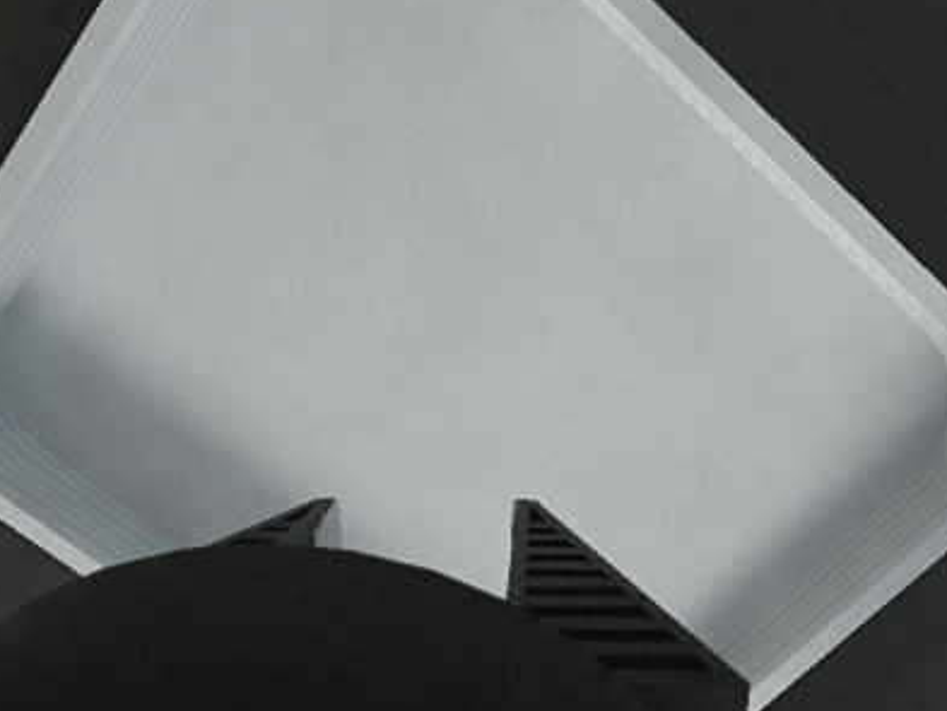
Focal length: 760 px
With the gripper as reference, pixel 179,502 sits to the left.
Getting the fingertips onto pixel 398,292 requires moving 2 centimetres left, 4 centimetres up and 7 centimetres forward.
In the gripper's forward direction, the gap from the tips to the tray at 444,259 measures 7 centimetres.
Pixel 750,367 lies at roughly 22 centimetres from the camera.
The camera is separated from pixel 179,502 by 24 centimetres.
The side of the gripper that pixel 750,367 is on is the right.
